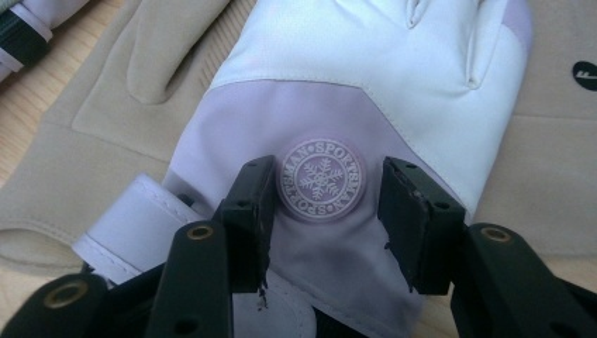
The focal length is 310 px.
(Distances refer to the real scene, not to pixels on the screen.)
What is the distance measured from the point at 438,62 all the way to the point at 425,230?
8.0 centimetres

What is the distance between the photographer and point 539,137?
0.120m

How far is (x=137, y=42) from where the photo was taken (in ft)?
0.503

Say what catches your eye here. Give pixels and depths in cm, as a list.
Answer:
- round snowflake emblem (321, 178): 9.8 cm

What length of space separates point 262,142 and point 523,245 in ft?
0.239

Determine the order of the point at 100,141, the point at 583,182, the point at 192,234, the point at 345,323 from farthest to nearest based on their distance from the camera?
1. the point at 100,141
2. the point at 583,182
3. the point at 345,323
4. the point at 192,234

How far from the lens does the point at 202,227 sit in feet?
0.221

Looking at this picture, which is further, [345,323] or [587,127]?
[587,127]

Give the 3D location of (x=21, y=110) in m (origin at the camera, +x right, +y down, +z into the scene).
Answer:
(-0.135, -0.028, 0.148)

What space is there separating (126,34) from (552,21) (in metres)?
0.206

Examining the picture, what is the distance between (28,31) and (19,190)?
0.073m

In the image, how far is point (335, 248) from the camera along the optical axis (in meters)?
0.096

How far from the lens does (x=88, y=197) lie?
0.434 ft

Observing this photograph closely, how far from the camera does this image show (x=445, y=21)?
0.123 meters

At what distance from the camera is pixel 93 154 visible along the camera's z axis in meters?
0.139

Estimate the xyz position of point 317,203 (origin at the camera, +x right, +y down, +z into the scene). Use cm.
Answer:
(0.6, 1.1, 9.7)

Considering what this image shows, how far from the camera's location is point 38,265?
0.123m

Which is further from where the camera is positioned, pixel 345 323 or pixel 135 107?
pixel 135 107
